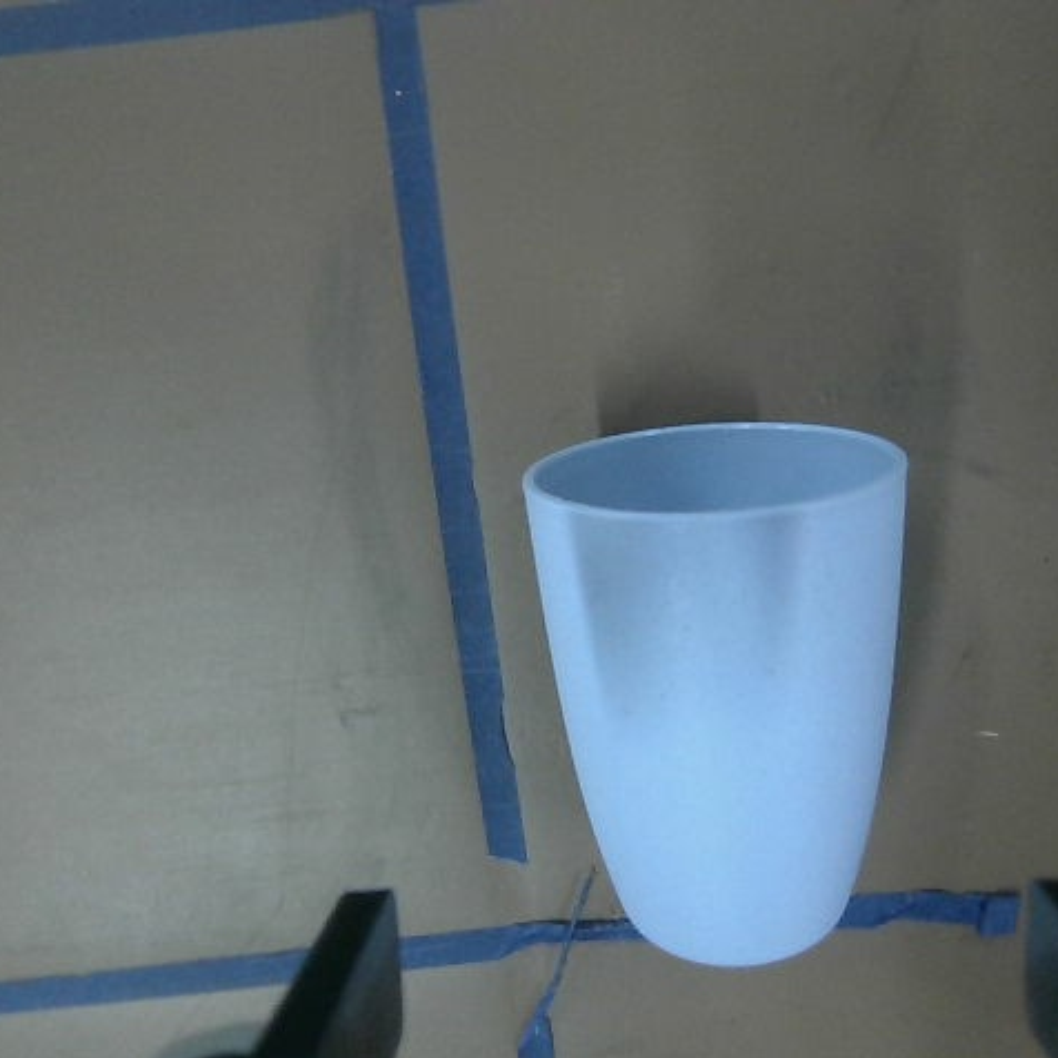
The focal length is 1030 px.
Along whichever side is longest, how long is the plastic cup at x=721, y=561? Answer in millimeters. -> About 122 millimeters, I think.
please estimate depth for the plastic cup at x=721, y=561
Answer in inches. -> I'd estimate 7.2 inches.
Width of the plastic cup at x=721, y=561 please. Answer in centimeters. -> Approximately 6.9 centimeters.
